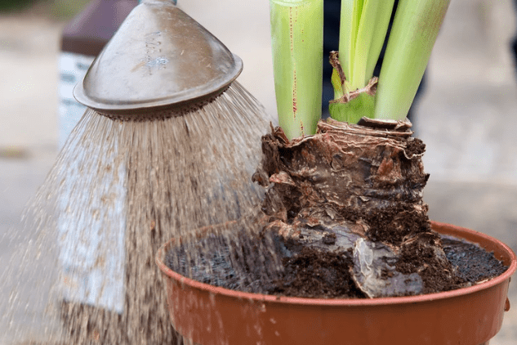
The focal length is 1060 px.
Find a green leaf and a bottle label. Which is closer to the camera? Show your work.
Green leaf: at (416, 24), depth ≈ 53.9 cm
Bottle label: at (89, 217), depth ≈ 68.2 cm
Depths: 53.9 < 68.2
Closer: green leaf
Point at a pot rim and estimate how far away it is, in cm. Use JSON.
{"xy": [354, 302], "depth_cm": 47.4}
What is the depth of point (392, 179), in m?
0.522
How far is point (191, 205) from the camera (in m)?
0.602
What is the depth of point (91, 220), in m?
0.682
